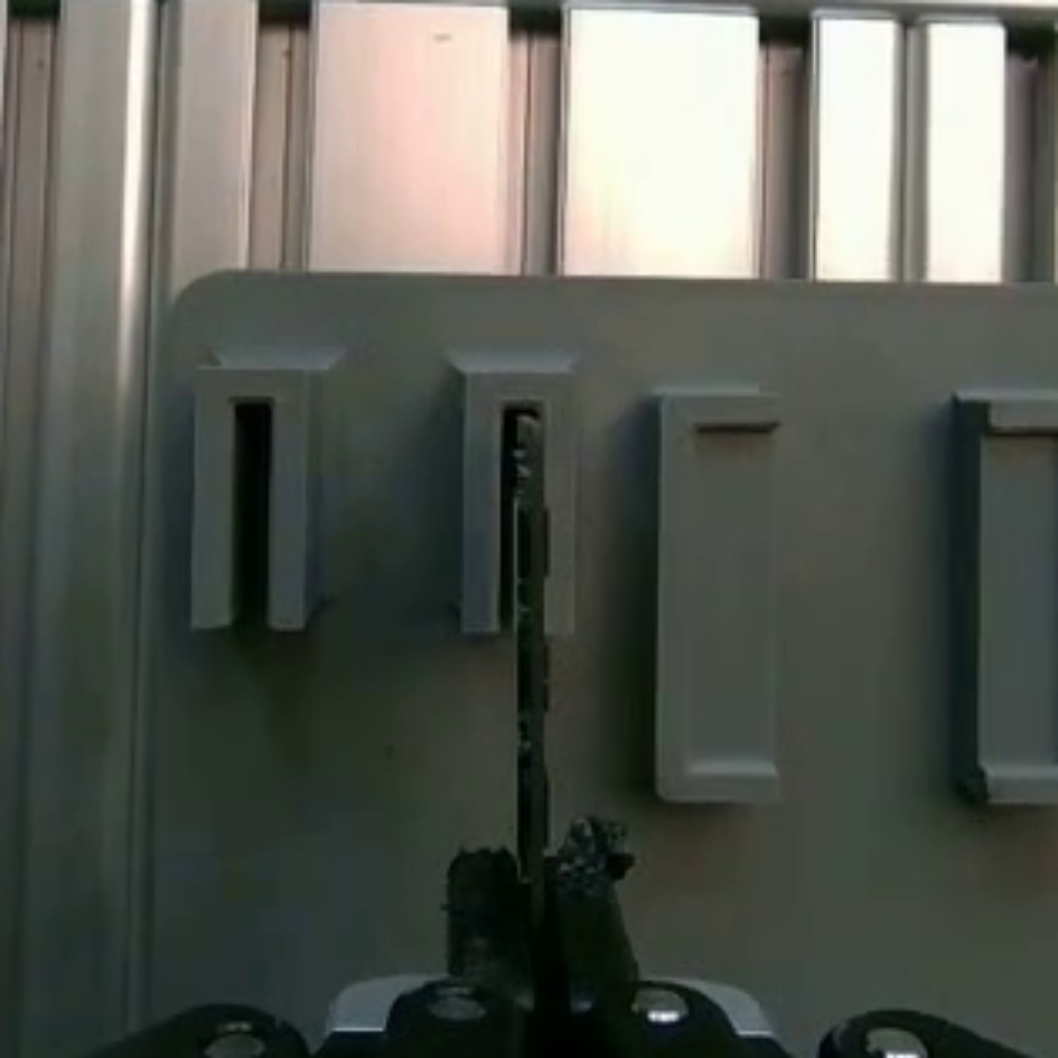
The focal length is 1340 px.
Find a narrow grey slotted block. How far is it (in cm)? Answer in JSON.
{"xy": [1029, 502], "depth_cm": 19.5}
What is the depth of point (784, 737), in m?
0.202
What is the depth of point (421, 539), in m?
0.202
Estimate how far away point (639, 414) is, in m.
0.202
